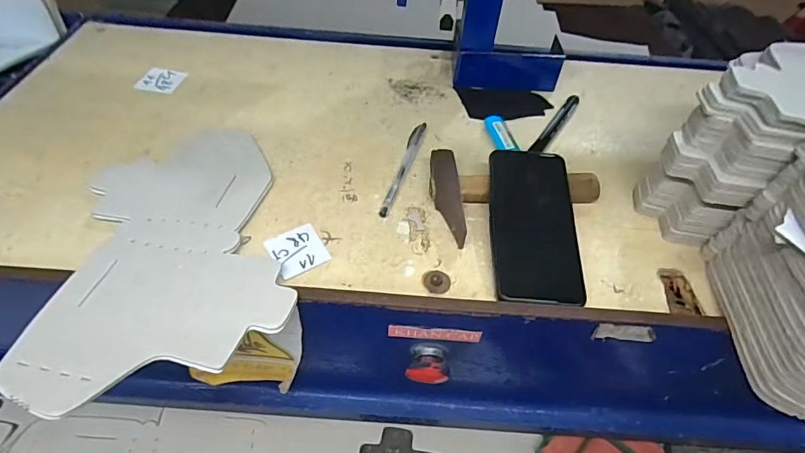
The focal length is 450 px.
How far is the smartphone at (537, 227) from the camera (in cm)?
41.3
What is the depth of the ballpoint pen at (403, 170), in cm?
48.3
